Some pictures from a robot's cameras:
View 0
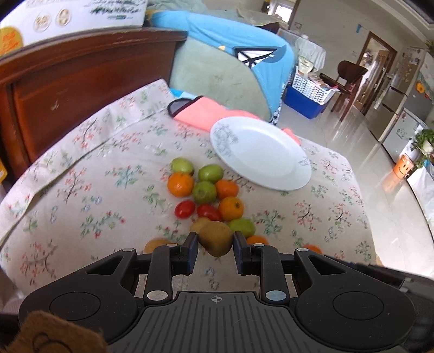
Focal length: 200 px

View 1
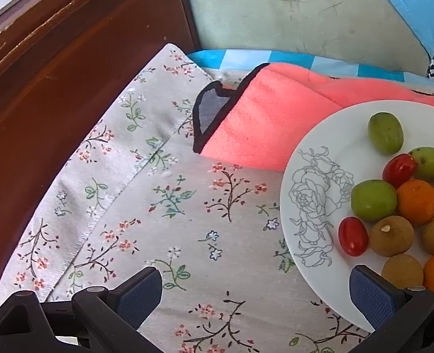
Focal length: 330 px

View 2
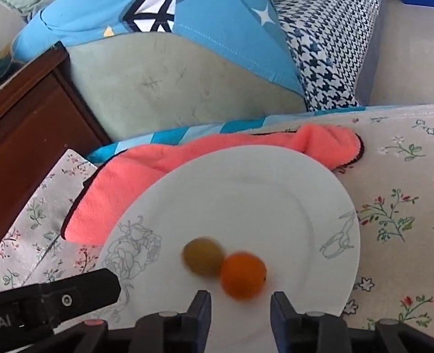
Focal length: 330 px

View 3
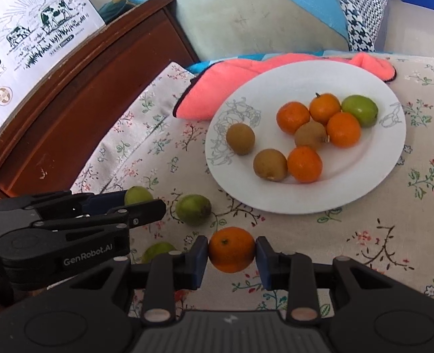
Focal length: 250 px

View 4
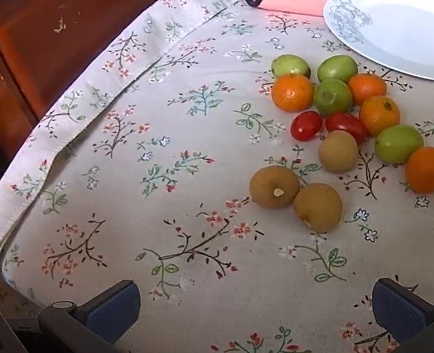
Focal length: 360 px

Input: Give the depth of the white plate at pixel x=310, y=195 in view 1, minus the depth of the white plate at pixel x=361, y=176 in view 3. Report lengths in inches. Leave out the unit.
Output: 2.4
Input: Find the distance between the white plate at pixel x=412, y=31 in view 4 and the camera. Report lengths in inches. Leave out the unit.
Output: 12.9
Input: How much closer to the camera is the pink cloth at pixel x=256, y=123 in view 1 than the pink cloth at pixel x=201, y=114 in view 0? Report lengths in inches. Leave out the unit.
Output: 4.3
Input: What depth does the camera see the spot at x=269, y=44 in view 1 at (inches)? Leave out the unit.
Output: 16.2
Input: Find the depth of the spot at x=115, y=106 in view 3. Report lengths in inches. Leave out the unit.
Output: 15.5
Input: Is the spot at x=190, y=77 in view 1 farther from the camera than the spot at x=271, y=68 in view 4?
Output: Yes
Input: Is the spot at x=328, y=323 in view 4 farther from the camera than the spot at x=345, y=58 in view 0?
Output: No
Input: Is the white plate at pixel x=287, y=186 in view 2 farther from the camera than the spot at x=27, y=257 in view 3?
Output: Yes
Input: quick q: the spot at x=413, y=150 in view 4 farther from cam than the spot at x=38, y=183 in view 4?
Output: No
